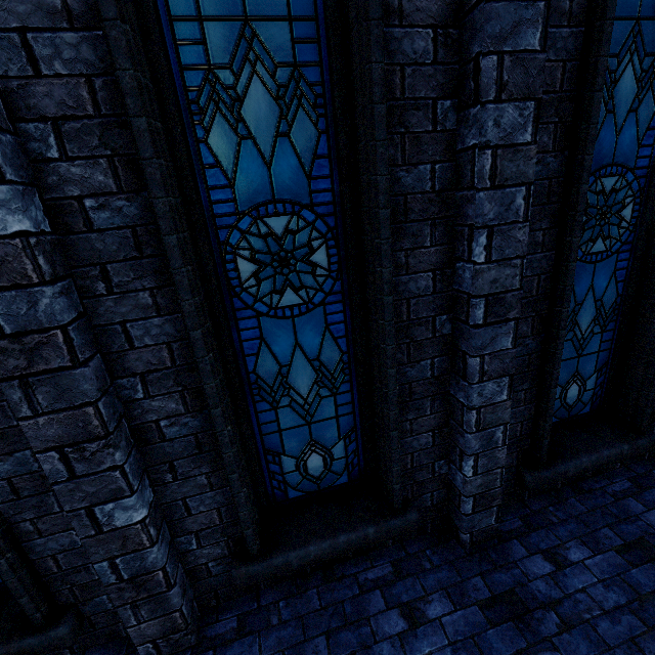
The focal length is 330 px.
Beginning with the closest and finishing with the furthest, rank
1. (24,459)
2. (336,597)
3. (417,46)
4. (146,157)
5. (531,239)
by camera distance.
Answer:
(146,157), (417,46), (24,459), (531,239), (336,597)

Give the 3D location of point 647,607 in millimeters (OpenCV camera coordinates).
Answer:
(2649, 2319, 2713)

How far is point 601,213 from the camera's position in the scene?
10.0ft

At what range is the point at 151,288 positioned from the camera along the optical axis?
208 cm

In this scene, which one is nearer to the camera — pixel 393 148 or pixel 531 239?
pixel 393 148

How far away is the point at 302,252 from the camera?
2482 millimetres

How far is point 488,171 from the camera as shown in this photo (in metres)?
2.11

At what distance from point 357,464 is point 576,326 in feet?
8.81

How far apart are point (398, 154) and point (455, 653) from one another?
378 centimetres

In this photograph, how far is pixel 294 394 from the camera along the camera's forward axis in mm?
2848

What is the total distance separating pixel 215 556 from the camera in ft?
9.48

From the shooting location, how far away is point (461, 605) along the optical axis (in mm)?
2867

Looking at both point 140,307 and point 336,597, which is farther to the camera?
point 336,597

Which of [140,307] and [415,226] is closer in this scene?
[140,307]

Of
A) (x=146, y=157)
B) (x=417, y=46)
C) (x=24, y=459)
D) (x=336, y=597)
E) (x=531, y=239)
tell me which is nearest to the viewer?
(x=146, y=157)

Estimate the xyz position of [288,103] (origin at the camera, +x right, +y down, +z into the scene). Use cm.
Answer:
(-26, -147, 216)

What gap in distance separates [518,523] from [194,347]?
3763mm

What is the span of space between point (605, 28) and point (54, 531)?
5.22 m

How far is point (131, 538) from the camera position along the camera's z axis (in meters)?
2.31

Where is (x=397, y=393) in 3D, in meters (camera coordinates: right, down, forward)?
(0.58, 0.55, 2.72)

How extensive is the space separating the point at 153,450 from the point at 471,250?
9.00 ft

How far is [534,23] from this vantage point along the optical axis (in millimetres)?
1895

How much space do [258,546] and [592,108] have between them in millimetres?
4288
